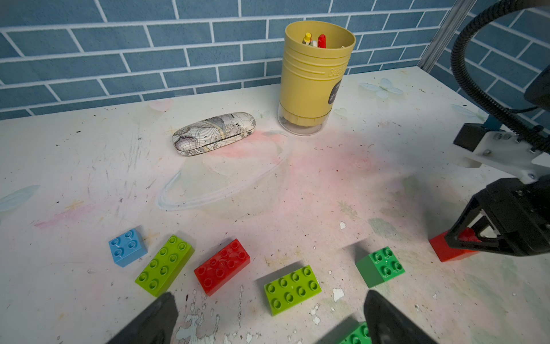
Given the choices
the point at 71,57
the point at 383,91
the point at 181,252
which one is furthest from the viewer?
the point at 383,91

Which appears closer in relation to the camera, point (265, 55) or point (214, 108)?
point (214, 108)

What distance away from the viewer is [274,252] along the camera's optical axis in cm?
27.3

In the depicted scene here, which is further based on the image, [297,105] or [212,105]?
[212,105]

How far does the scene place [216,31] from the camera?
16.30 inches

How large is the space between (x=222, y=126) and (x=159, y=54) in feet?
0.749

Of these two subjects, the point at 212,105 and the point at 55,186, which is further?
the point at 212,105

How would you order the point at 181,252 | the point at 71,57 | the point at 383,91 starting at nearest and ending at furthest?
the point at 181,252, the point at 71,57, the point at 383,91

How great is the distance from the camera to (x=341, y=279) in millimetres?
258

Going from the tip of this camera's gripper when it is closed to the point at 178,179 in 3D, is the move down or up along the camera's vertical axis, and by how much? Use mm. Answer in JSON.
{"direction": "up", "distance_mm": 58}

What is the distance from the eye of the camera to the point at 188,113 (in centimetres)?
43.2

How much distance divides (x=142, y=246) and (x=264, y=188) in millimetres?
190

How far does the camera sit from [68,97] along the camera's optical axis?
1.341ft

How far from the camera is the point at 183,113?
1.413ft

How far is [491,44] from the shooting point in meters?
0.531

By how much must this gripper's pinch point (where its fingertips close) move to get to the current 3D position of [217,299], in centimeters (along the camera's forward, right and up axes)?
(14.3, -6.4, -8.3)

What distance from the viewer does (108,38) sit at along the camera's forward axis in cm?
36.6

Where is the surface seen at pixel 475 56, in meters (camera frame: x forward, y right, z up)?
(0.566, 0.604, 0.350)

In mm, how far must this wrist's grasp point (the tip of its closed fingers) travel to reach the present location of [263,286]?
171

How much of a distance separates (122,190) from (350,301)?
373 mm

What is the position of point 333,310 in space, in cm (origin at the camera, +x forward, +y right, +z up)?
(23.8, 8.0, -14.7)

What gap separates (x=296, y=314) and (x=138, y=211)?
0.872 ft

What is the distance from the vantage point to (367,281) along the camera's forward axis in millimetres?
254

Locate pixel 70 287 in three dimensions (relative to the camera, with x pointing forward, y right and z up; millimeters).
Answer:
(235, -244, -118)

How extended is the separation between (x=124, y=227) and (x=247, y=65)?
1.396ft

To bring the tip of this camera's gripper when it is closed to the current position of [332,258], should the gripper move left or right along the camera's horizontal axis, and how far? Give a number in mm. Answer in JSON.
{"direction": "right", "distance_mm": 89}

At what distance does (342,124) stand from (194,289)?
0.412 metres
